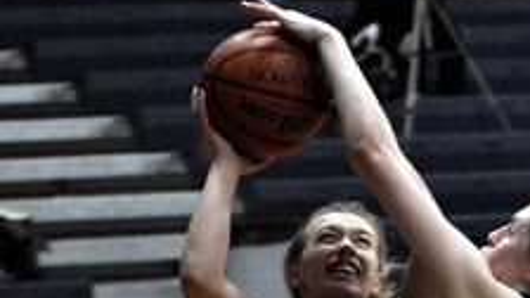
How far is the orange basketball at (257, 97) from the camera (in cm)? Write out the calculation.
Endpoints: (263, 28), (263, 165)
Physical size ~ 20.6 cm
Size in the image = 165 - 28 = 137 px
Focal length ~ 4070 px
Depth = focal length * physical size / size in the image = 4070 * 20.6 / 137 = 612.0 cm
